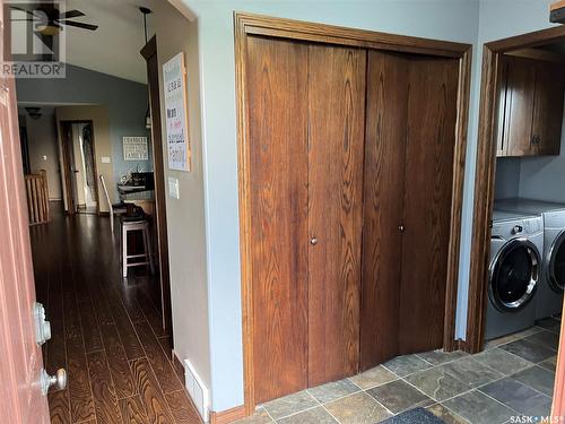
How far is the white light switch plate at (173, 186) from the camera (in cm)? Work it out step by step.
Opposite edges: (173, 177), (174, 198)
Physical size ~ 12.5 cm
Apparent size = sqrt((174 - 173)**2 + (198 - 177)**2) = 21 px
Focal length ~ 400 px
Distance from the camera = focal length * physical size / apparent size = 400 * 12.5 / 21 = 238.1 cm
